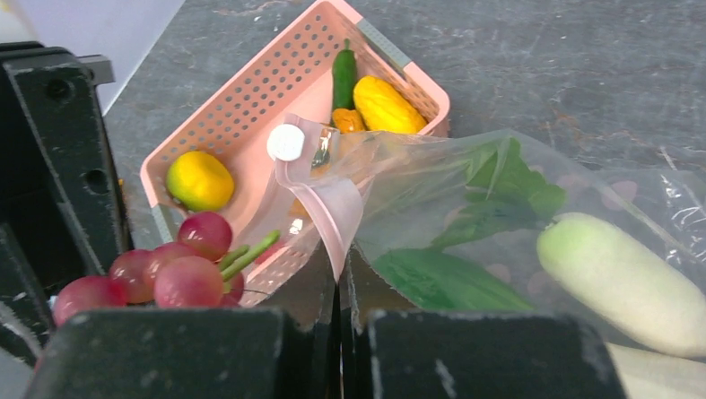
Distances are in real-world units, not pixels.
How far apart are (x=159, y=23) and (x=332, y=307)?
743 mm

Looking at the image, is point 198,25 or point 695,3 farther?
point 198,25

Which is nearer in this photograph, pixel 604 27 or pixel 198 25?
pixel 604 27

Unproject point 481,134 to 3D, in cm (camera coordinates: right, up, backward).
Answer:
(12.7, 6.5, -38.5)

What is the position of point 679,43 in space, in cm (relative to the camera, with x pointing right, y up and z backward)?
(28.5, 13.7, -34.3)

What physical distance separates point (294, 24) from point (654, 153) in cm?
35.5

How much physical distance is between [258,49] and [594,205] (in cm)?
45.5

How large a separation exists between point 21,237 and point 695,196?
1.376 ft

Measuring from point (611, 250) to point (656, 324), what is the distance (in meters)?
0.051

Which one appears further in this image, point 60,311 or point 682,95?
point 682,95

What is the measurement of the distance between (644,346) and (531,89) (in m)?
0.238

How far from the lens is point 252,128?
0.482 m

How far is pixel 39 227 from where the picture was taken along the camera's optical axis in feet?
0.439

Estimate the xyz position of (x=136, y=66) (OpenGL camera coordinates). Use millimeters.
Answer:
(-370, 228, -647)

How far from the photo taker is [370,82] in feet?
1.321

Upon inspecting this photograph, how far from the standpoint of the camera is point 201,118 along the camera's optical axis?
1.423 feet

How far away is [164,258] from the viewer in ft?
0.388

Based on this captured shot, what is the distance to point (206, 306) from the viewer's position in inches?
4.05

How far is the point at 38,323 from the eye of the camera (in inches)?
4.76

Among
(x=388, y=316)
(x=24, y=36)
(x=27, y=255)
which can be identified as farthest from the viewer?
(x=24, y=36)

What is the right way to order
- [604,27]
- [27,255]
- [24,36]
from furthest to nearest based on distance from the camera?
[24,36] → [604,27] → [27,255]

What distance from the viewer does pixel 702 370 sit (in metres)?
0.257

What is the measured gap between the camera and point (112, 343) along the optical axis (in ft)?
0.103
